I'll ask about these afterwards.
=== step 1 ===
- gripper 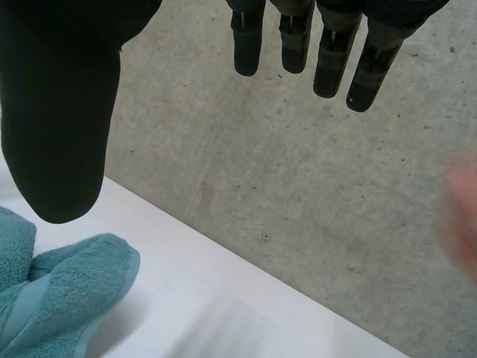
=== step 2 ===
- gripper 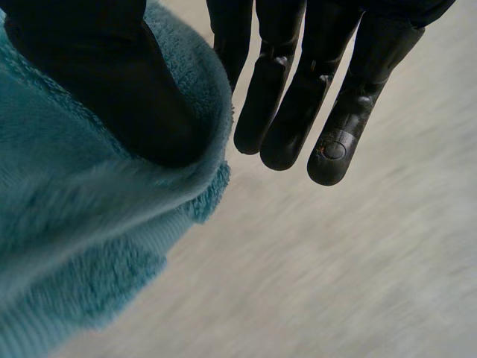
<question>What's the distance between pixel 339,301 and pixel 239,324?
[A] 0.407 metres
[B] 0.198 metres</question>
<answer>B</answer>
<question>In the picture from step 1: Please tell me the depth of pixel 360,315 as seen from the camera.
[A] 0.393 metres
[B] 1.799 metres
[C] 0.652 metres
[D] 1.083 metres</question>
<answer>C</answer>
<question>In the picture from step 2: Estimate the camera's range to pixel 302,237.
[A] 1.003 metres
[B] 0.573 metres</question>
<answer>B</answer>
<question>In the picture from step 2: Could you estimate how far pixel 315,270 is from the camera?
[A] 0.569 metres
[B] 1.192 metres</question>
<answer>A</answer>
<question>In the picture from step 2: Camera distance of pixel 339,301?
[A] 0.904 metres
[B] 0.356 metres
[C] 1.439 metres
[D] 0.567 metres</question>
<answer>D</answer>
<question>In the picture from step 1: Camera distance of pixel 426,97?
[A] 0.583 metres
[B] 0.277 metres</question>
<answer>A</answer>
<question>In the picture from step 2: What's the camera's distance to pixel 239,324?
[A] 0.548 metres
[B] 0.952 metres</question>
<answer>A</answer>
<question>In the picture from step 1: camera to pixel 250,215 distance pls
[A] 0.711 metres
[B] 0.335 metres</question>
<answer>A</answer>
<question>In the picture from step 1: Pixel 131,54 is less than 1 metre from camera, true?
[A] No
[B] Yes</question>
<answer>B</answer>
